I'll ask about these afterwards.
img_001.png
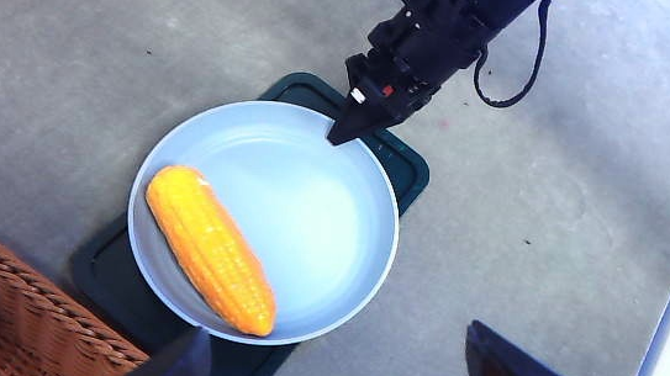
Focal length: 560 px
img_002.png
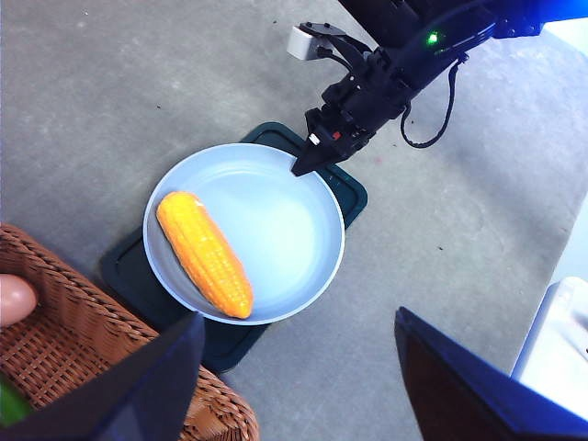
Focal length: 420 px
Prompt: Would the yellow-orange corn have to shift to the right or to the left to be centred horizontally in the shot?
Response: right

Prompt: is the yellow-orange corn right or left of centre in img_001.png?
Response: left

